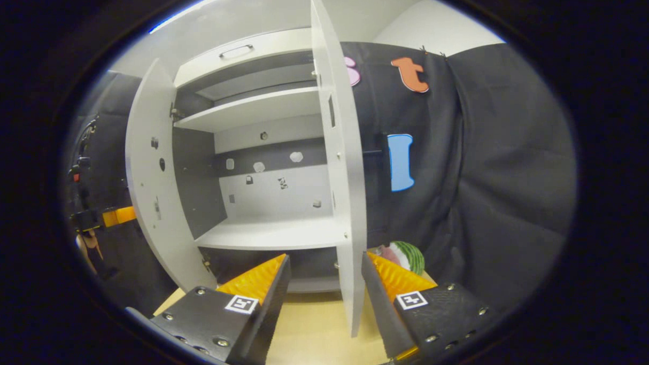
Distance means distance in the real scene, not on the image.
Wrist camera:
Input: What's the as-the-crow-flies distance from point 303,261 to point 282,121?
Output: 68.1 cm
Input: What's the as-the-crow-flies distance from point 298,191 to point 306,284?
Output: 48.2 cm
Input: What's the as-the-crow-flies distance from point 325,231 to point 399,99?
Output: 74.4 cm
Input: At what distance from the camera does point 325,231 appear?
Output: 54.6 cm
Input: Which of point 303,261 and point 411,286 is at the greater distance from the camera?
Output: Point 303,261
Input: Guess how far point 399,99 is from the lens.
Output: 68.0 cm
Input: Where along the depth axis is point 298,191, counting from the camera?
Output: 66.6 cm
